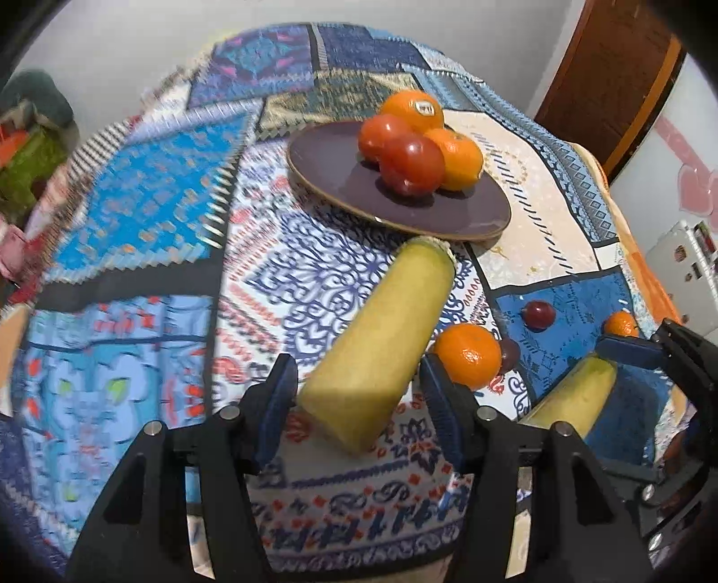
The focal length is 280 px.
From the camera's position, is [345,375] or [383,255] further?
[383,255]

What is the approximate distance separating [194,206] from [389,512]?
0.725 feet

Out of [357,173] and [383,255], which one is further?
[357,173]

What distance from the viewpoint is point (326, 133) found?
227mm

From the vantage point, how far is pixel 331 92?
31.6 centimetres

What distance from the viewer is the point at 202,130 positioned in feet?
0.91

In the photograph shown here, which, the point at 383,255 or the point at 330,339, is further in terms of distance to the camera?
the point at 383,255

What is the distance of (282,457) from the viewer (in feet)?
0.32

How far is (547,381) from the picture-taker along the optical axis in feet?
0.46

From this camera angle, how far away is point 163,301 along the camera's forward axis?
0.13 meters

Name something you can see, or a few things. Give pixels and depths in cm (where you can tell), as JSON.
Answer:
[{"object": "brown door", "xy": [619, 76]}, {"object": "dark purple plate", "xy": [341, 189]}, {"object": "long yellow-green fruit", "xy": [382, 345], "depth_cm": 10.7}]

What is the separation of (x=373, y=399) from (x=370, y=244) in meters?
0.10

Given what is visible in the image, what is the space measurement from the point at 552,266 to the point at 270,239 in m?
0.23

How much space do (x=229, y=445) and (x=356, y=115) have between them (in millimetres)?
346

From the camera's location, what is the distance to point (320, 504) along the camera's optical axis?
0.284 ft

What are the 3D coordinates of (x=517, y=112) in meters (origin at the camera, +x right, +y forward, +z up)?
(0.268, 0.340, 0.301)

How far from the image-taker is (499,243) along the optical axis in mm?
198

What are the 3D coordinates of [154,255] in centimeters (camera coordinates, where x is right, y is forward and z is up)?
(-14.0, 14.9, 2.3)
